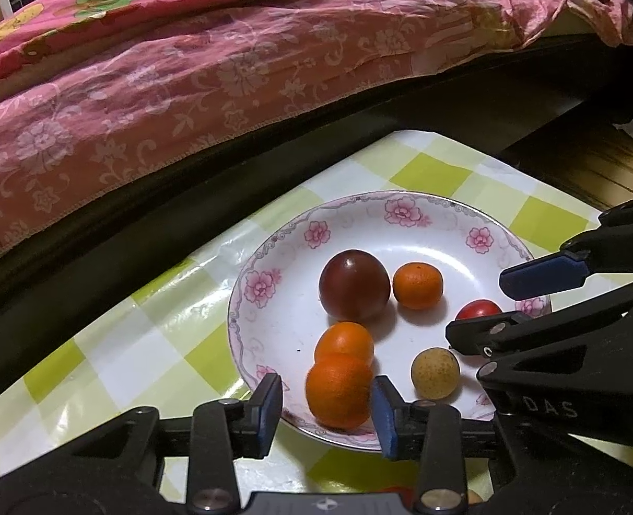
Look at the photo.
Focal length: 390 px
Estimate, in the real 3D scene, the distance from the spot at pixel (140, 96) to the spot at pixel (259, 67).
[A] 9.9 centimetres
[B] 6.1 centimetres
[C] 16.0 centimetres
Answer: A
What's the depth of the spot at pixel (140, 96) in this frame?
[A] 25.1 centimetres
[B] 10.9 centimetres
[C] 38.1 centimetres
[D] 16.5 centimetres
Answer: A
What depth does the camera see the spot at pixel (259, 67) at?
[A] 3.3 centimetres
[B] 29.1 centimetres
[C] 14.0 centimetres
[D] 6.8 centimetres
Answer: B
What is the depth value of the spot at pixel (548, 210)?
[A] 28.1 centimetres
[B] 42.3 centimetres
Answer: A
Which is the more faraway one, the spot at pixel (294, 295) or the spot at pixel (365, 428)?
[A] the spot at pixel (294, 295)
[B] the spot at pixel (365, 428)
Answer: A
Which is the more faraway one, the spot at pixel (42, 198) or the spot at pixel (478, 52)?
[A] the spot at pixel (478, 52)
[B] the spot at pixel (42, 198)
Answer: A
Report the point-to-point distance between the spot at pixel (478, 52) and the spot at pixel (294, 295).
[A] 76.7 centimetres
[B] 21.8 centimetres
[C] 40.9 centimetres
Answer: C
